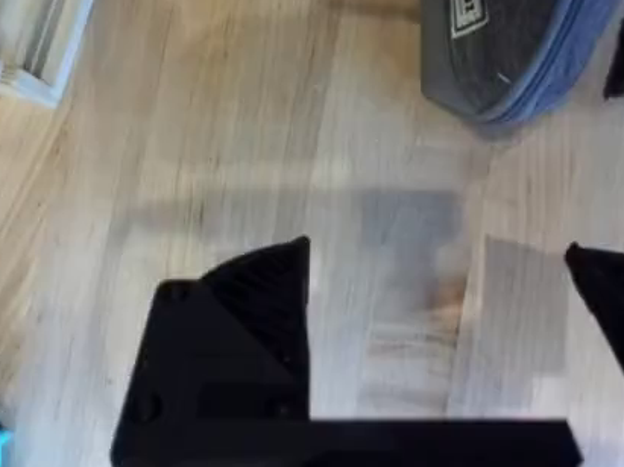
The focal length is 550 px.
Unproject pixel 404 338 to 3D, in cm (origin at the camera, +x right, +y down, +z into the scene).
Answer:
(4.9, 5.6, 29.3)

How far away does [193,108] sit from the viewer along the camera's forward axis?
301 millimetres

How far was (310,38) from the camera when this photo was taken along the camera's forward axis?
0.985 ft

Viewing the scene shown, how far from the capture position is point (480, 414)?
0.29m

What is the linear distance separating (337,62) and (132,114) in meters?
0.12

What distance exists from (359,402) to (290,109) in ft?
0.53

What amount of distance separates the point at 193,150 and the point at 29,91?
85 millimetres

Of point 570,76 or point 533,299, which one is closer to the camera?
point 570,76

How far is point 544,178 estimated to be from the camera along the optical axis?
29.4 cm

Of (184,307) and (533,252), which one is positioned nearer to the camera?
(184,307)

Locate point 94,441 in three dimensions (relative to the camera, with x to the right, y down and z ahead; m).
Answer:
(-0.116, 0.111, 0.296)

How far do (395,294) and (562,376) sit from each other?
0.10 m

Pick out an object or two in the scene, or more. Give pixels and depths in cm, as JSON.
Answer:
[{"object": "light metal rail", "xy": [15, 14], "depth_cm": 28.3}]

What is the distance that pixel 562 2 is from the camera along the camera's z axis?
211 millimetres

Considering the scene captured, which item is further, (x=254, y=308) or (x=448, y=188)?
(x=448, y=188)

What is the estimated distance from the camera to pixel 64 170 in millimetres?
302

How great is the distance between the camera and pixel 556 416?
0.29 meters

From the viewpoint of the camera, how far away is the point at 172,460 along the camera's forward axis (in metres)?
0.10
